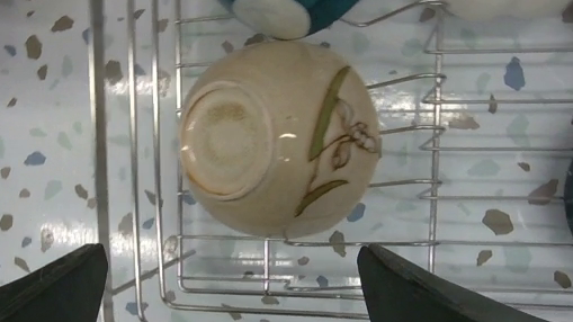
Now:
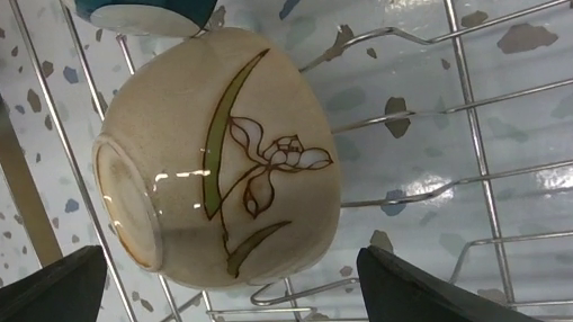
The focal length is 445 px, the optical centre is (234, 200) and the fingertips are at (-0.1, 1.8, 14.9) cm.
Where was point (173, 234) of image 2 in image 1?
[278, 165]
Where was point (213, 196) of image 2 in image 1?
[318, 145]
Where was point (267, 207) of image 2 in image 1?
[343, 165]
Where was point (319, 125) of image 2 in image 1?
[375, 124]
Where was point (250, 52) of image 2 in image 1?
[339, 63]
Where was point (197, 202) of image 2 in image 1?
[306, 145]
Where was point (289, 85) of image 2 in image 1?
[364, 92]
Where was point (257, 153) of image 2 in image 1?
[347, 126]
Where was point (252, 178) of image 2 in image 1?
[342, 142]
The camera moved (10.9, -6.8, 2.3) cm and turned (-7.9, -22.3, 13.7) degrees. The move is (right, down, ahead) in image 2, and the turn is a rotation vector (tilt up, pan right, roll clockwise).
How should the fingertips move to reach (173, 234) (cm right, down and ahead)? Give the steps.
Match in image 1: (278, 165)
Lens distortion: small
Without the rotation = (278, 165) rotated by (7.9, 22.3, -13.7) degrees = (452, 60)
Shift in x = 452 - 173 = 279 px
Pixels from centre = 452 - 234 = 218 px
Depth = (focal length * move right - pixels from centre * move ahead) / shift = (445 * 10.9 - 218 * 2.3) / 279 = (4850.5 - 501.4) / 279 = 4349.1 / 279 = 15.6 cm
Right of the camera = (x - centre x) * depth / focal length = (173 - 234) * 15.6 / 445 = -2.1 cm
Down from the camera = (y - centre y) * depth / focal length = (234 - 200) * 15.6 / 445 = 1.2 cm
Offset = (right, down, depth) - fingertips = (-2.1, 1.2, 15.6) - (-0.1, 1.8, 14.9) = (-2.0, -0.6, 0.7) cm
Between the fingers? maybe
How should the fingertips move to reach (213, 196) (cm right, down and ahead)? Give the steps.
Match in image 1: (318, 145)
Lens distortion: small
Without the rotation = (318, 145) rotated by (7.9, 22.3, -13.7) degrees = (499, 20)
Shift in x = 499 - 213 = 286 px
Pixels from centre = 499 - 234 = 265 px
Depth = (focal length * move right - pixels from centre * move ahead) / shift = (445 * 10.9 - 265 * 2.3) / 286 = (4850.5 - 609.5) / 286 = 4241 / 286 = 14.8 cm
Right of the camera = (x - centre x) * depth / focal length = (213 - 234) * 14.8 / 445 = -0.7 cm
Down from the camera = (y - centre y) * depth / focal length = (196 - 200) * 14.8 / 445 = -0.1 cm
Offset = (right, down, depth) - fingertips = (-0.7, -0.1, 14.8) - (-0.1, 1.8, 14.9) = (-0.6, -1.9, -0.1) cm
Between the fingers? maybe
